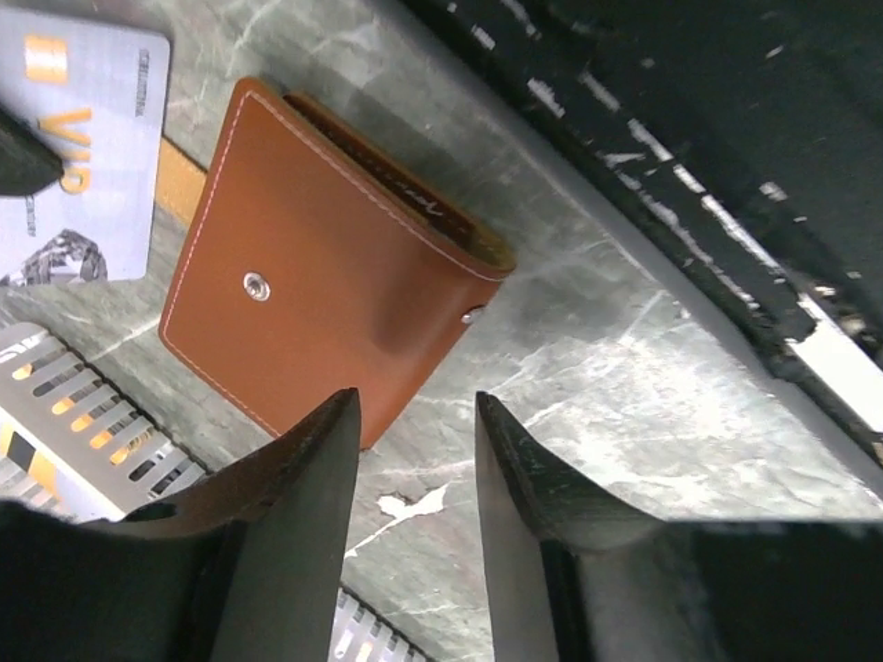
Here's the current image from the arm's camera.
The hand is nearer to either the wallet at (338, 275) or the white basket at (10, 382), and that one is the wallet.
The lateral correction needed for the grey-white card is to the left.
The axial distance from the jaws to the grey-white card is 6.3 cm.
